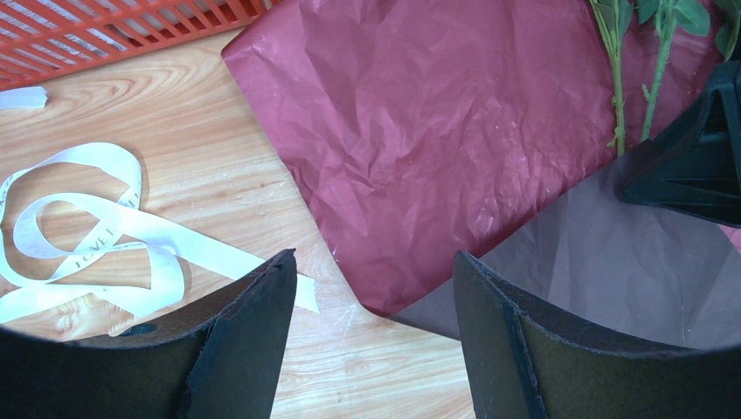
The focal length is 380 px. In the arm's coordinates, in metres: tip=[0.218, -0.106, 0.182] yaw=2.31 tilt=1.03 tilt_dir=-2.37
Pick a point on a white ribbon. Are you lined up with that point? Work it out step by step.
White ribbon: at (168, 240)
Where the gripper would land if lowered vertically: (386, 261)
Error right in the picture: about -0.193 m
Error up in the picture: about 0.016 m
Picture right, in the arm's axes = (cos(yaw), sin(yaw)) = (cos(2.31), sin(2.31)) = (-0.674, 0.739)
Picture up, in the arm's axes = (-sin(yaw), cos(yaw)) = (-0.739, -0.674)
Move = error right * picture right + error up * picture up = -0.193 * (-0.674, 0.739) + 0.016 * (-0.739, -0.674) = (0.118, -0.153) m
New position = tip + move = (0.218, -0.106) + (0.118, -0.153) = (0.336, -0.259) m
Distance to move = sqrt(0.118^2 + (-0.153)^2) = 0.193 m
Lined up (within 0.02 m)? 0.193 >= 0.02, so no
